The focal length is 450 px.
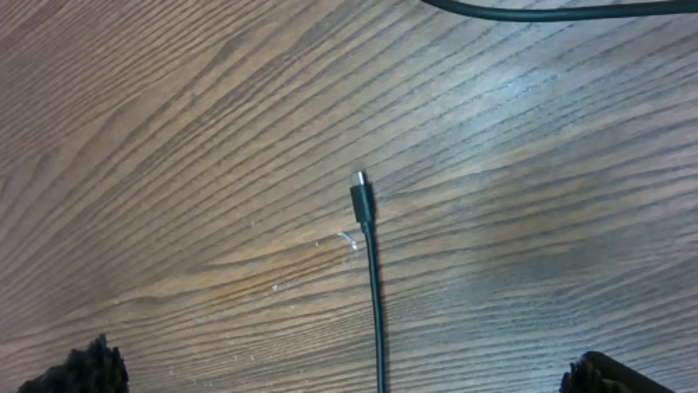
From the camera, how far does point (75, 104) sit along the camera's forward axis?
321 millimetres

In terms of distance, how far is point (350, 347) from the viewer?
0.26 m

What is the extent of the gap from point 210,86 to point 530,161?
0.19m

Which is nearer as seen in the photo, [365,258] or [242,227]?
[365,258]

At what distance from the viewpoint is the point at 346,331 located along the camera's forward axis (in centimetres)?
26.2

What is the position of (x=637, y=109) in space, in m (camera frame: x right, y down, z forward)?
(0.129, -0.039, 0.198)

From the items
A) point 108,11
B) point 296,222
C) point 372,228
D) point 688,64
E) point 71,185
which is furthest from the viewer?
point 71,185

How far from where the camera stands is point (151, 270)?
312 millimetres

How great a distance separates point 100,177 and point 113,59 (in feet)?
0.27

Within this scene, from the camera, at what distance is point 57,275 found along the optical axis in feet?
1.14

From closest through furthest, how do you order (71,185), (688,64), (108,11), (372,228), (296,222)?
(688,64), (372,228), (296,222), (108,11), (71,185)

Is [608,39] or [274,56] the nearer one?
[608,39]

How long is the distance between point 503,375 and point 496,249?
0.221 feet

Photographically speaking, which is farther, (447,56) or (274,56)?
(274,56)

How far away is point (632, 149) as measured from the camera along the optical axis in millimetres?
200

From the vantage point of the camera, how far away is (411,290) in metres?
0.24

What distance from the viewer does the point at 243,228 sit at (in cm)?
28.1

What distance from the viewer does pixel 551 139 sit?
212 mm

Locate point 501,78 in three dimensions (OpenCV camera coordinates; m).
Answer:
(0.074, -0.057, 0.218)

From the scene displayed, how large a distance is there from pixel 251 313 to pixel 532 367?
16.7 cm

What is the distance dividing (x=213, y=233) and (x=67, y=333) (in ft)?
0.56

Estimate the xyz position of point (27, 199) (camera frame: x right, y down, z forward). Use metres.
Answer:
(-0.250, 0.002, 0.351)

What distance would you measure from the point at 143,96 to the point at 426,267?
0.697 ft
